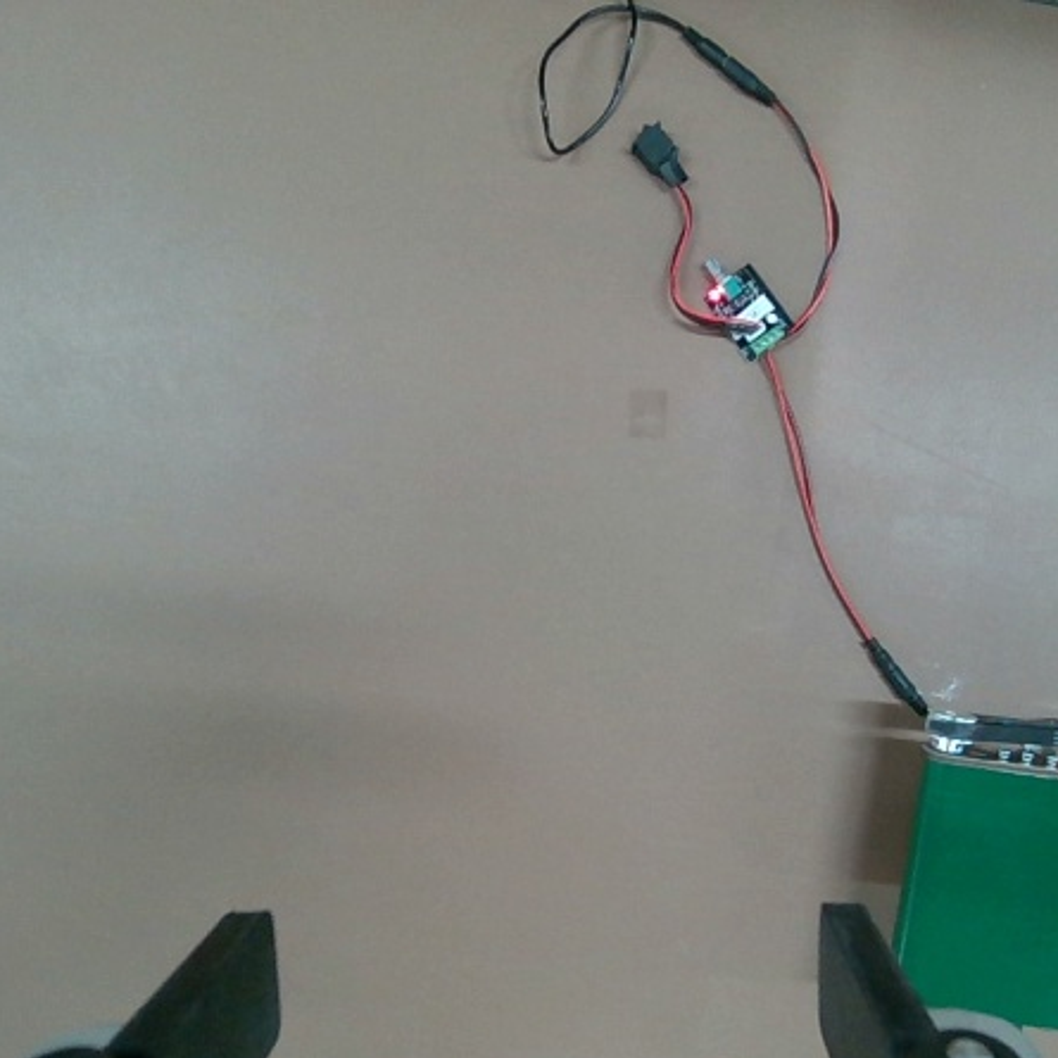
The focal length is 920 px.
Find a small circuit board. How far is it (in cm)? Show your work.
Position in the image: (738, 296)
Edge pixels: (713, 262), (773, 345)
Apparent size = √((773 − 713)² + (345 − 262)²) = 102 px
True size ≈ 6.3 cm
Depth = focal length × true size / apparent size = 920 × 6.3 / 102 = 56.8 cm
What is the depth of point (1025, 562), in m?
0.583
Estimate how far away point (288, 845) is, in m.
0.588
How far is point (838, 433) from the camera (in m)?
0.576
